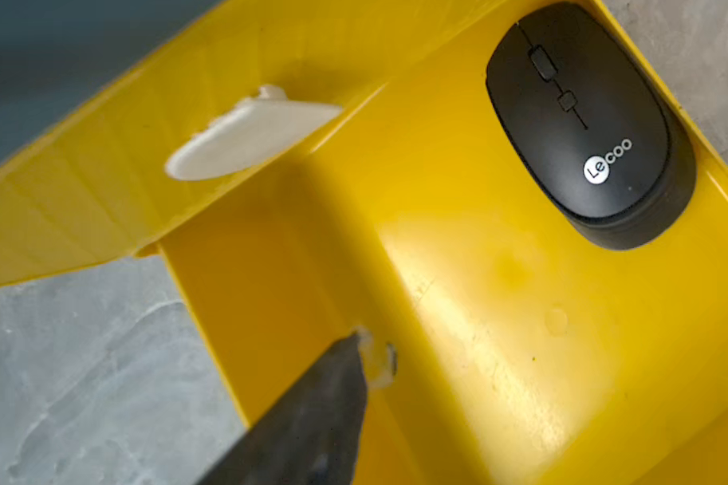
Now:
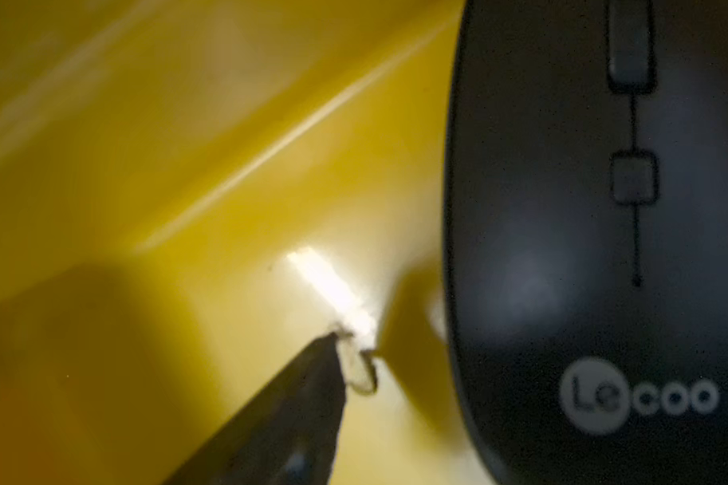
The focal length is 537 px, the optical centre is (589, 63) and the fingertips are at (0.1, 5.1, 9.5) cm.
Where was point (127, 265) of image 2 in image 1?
[306, 159]
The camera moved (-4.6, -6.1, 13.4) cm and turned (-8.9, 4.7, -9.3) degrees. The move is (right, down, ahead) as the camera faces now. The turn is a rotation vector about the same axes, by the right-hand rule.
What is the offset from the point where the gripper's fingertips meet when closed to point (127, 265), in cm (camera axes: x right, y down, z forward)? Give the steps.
In image 1: (306, 159)
Lens distortion: small
Without the rotation = (306, 159) rotated by (8.9, -4.7, 9.3) degrees = (244, 25)
Shift in y = 25 - 265 = -240 px
Pixels from centre = 25 - 63 = -38 px
Depth = (focal length * move down - pixels from centre * move ahead) / shift = (537 * (-6.1) - (-38) * 13.4) / (-240) = (-3275.7 - (-509.2)) / (-240) = -2766.5 / (-240) = 11.5 cm
Right of the camera ≈ -9.9 cm
Down from the camera ≈ 4.0 cm
From the fingertips = (right, down, depth) - fingertips = (-9.9, 4.0, 11.5) - (0.1, 5.1, 9.5) = (-10.0, -1.1, 2.0) cm
Would closing now pinch that exact spot? no
